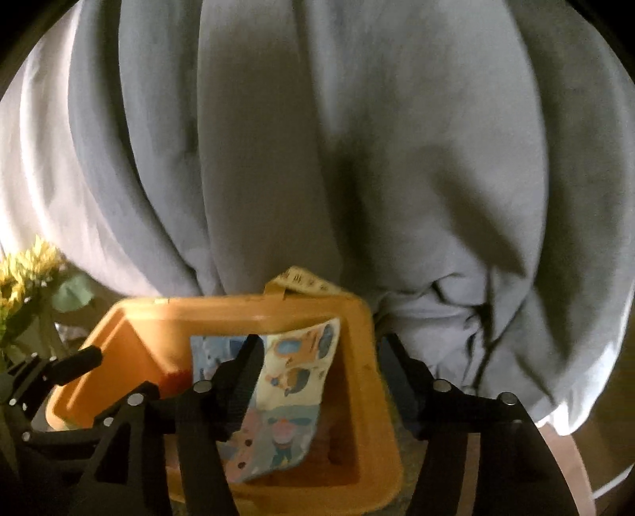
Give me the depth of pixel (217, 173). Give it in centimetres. 18.1 cm.
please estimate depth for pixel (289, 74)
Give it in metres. 0.142 m.
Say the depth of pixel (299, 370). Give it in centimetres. 18.2 cm.
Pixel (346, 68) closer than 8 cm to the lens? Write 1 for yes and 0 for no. 0
